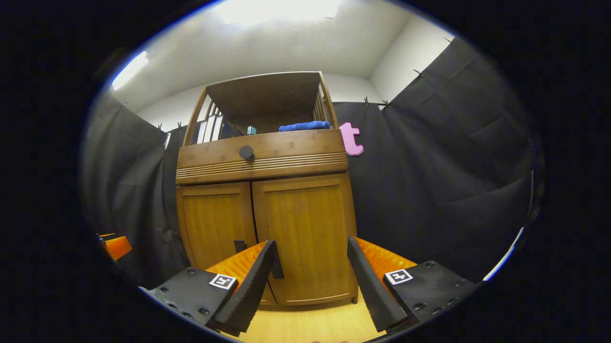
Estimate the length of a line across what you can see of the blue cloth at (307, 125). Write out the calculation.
Real size ≈ 17.6 cm
Opposite edges: (279, 127), (329, 124)
Size in pixels = √((329 - 279)² + (127 - 124)²) = 50 px
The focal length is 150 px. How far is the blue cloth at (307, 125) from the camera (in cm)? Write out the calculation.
Depth = focal length × real size / size in pixels = 150 × 17.6 / 50 = 52.8 cm
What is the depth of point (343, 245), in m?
0.390
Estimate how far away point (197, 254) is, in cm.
35.6
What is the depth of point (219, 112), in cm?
77.1
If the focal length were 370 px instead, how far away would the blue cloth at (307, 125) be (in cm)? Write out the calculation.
Depth = focal length × real size / size in pixels = 370 × 17.6 / 50 = 130.2 cm
